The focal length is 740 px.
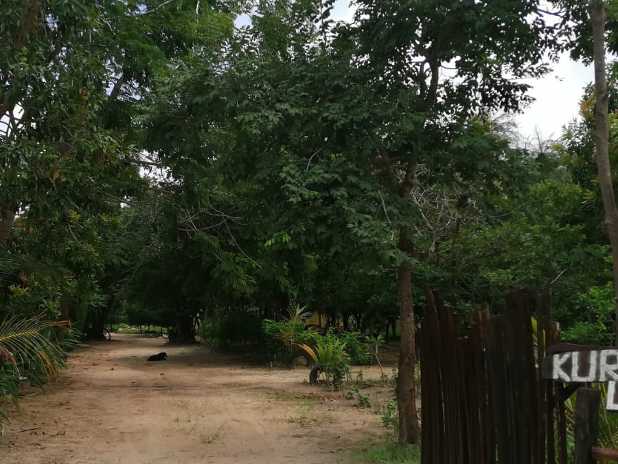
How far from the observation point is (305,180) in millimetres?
8175

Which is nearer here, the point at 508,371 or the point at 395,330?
the point at 508,371

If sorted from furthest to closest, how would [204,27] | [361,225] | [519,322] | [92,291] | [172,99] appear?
[92,291] > [204,27] > [172,99] > [361,225] > [519,322]

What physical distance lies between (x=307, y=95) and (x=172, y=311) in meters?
22.6

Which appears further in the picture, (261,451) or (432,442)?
(261,451)

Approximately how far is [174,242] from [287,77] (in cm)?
1324

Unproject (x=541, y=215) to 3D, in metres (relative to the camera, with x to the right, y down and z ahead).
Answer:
(3.93, -0.26, 13.34)

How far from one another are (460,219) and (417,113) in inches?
188

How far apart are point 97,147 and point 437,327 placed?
17.5ft

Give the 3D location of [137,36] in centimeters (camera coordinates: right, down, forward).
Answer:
(-270, -307, 1164)

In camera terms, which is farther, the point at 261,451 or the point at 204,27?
the point at 204,27

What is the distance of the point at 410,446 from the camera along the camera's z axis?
9.01 m

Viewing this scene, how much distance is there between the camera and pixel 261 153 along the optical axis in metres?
9.40

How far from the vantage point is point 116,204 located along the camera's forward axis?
1379cm

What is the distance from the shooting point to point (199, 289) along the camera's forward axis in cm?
2354

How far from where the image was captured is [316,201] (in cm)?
816

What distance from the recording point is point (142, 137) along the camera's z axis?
427 inches

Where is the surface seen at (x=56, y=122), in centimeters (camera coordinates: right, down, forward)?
(-304, -132, 875)

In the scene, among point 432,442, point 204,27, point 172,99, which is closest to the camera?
point 432,442

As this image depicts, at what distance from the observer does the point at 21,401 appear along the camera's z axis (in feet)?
41.9

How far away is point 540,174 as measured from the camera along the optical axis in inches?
368

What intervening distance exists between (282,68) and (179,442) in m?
4.93

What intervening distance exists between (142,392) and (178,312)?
49.1ft
